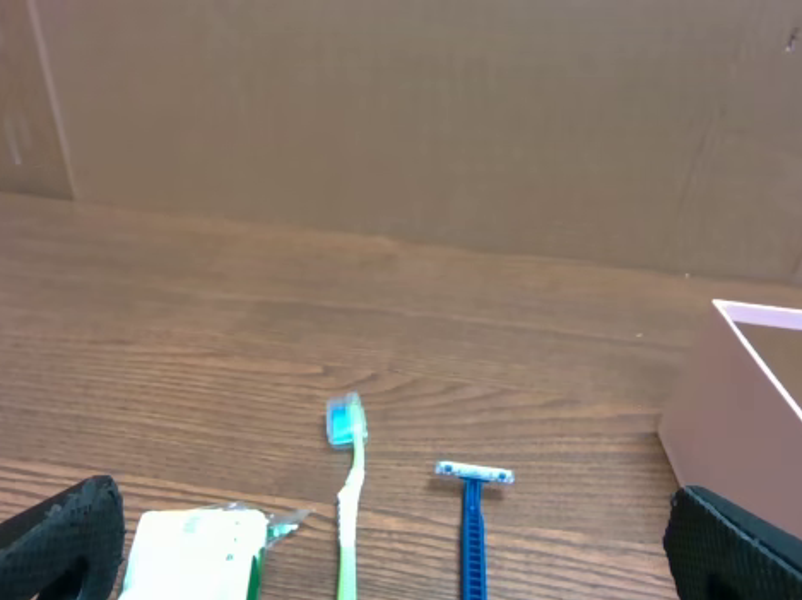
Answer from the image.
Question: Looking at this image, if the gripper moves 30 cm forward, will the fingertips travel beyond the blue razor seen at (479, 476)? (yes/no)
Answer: Yes.

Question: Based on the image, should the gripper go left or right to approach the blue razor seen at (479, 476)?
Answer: Right.

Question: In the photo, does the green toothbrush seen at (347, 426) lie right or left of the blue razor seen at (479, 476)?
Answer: Left.

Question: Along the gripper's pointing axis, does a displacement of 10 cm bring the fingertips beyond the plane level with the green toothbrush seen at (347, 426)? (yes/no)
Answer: No.

